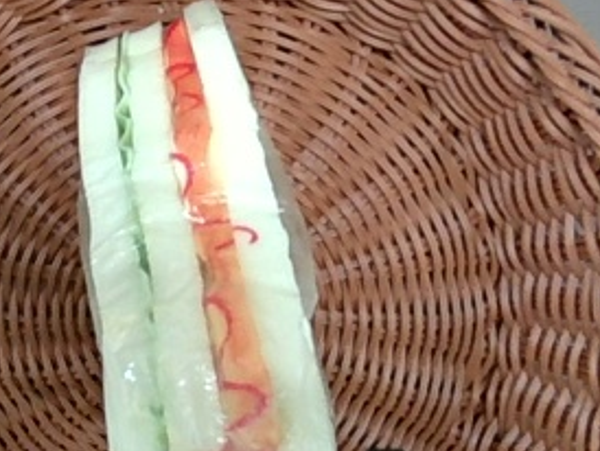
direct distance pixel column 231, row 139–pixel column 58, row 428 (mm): 133
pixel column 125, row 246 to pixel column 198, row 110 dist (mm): 44
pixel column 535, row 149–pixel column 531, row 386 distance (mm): 81
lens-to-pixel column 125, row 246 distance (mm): 209
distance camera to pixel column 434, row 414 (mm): 309
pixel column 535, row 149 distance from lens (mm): 275
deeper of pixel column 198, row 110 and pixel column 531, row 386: pixel column 531, row 386
